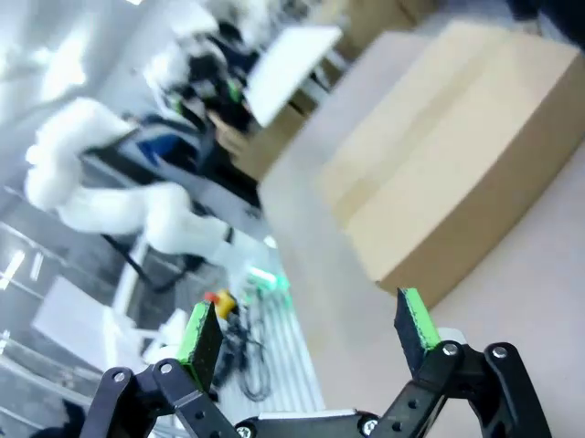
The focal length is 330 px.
Range to the box seen at 456,172? [centimeters] Approximately 31.1 cm
Range to the spot at 302,200? [centimeters] Approximately 75.9 cm
Range to the spot at 109,19? [centimeters] Approximately 285.3 cm
Range to the spot at 428,375? [centimeters] Approximately 8.3 cm
Range to the spot at 424,379? [centimeters] Approximately 8.2 cm
